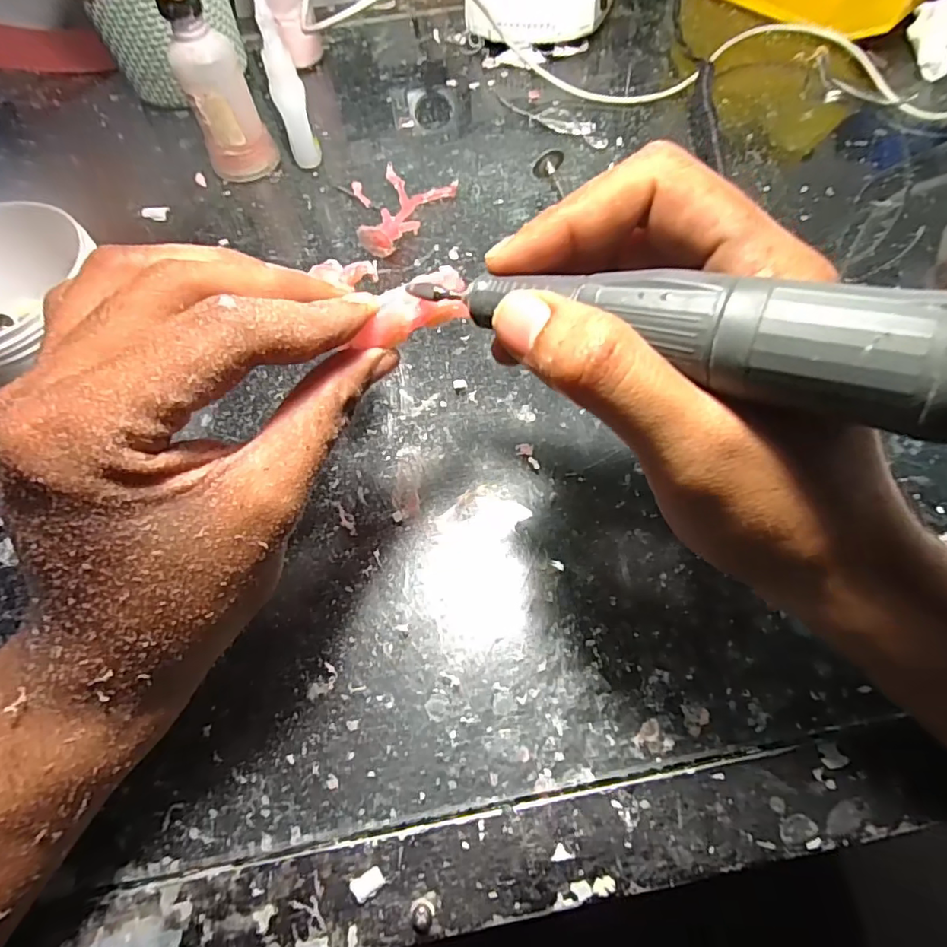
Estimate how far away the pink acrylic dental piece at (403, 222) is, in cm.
33.2
